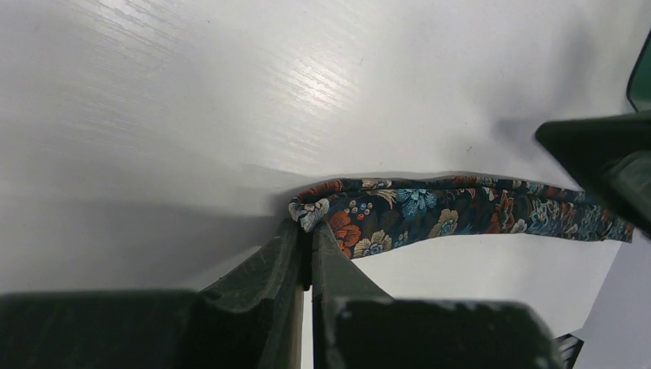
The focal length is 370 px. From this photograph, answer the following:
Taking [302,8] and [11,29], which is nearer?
[11,29]

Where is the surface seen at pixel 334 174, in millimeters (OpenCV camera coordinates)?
(4, -4, 161)

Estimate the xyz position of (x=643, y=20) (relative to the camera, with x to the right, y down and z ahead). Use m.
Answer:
(0.306, -0.158, 0.354)

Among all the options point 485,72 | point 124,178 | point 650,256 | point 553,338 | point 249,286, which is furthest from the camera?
point 650,256

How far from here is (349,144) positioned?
161mm

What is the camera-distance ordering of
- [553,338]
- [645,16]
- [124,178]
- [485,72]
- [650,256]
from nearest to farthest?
[124,178], [485,72], [645,16], [553,338], [650,256]

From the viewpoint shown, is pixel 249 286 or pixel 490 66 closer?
pixel 249 286

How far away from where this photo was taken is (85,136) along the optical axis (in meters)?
0.098

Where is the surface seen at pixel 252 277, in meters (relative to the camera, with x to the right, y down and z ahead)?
(-0.018, 0.022, 0.087)

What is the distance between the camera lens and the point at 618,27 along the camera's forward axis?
12.57 inches

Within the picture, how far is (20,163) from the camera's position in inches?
3.57

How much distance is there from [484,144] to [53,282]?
232mm

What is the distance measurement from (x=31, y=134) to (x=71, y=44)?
0.081 ft

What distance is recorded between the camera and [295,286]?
98 millimetres

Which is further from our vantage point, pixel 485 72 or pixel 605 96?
pixel 605 96

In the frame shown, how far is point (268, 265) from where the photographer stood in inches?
3.73

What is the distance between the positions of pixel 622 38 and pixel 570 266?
0.294 meters

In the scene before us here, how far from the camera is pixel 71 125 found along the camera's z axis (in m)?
0.095

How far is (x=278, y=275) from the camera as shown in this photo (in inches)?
3.45

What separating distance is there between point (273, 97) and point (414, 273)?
15.5 centimetres

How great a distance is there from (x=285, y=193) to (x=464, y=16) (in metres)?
0.128

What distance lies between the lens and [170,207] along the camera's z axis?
0.391 feet

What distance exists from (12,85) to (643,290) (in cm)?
89.8
